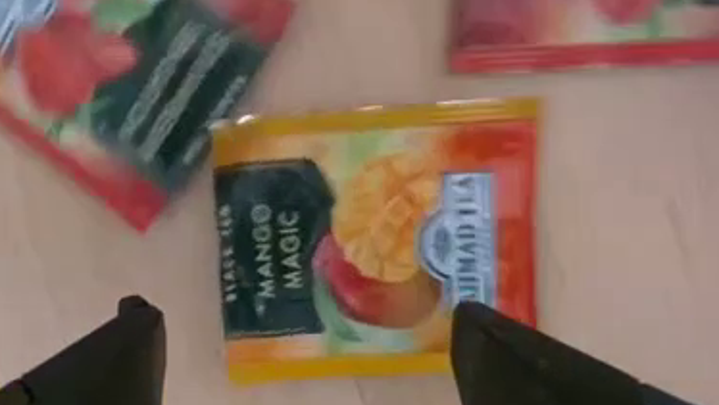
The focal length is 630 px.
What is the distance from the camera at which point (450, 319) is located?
154 mm

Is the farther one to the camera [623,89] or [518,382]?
[623,89]

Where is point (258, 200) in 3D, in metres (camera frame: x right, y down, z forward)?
(-0.024, 0.000, 0.148)

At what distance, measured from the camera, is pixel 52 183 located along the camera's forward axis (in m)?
0.15

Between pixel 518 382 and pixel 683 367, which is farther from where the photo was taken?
pixel 683 367

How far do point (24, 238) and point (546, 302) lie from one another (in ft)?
0.43

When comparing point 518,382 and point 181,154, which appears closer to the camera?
point 518,382

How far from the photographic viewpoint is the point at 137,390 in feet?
0.26

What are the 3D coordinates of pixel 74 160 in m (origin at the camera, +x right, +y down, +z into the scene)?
(-0.071, -0.011, 0.146)

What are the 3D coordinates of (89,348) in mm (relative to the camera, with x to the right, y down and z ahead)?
(-36, 19, 78)

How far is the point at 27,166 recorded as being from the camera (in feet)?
0.48

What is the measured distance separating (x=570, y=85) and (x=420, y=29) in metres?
0.04

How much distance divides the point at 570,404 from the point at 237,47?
0.10 meters

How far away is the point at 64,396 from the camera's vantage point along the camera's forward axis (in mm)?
64

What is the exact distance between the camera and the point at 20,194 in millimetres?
149

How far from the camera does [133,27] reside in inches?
5.62

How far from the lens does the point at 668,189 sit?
0.511 ft

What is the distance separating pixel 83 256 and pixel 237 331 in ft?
0.15

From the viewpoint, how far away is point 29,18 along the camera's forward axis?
0.465 feet

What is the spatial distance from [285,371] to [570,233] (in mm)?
75
